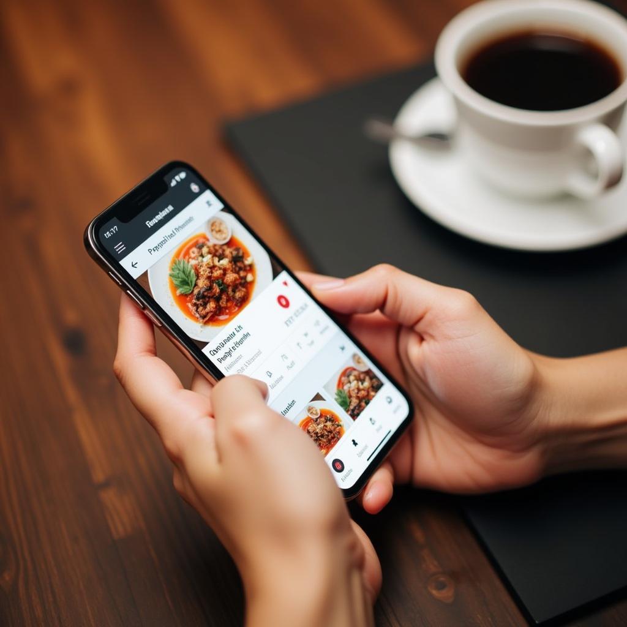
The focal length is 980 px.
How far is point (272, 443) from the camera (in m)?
0.332
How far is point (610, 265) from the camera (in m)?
0.445
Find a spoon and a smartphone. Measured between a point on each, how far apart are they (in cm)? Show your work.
Spoon: pixel (394, 133), depth ≈ 47.6 cm
Smartphone: pixel (247, 316), depth ≈ 39.6 cm
Offset in the image plane ≈ 11.0 cm
Depth offset = 47.6 - 39.6 = 8.0 cm
Distance = √(offset in the image plane² + depth offset²) = √(11.0² + 8.0²) = 13.6 cm
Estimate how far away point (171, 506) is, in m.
0.409
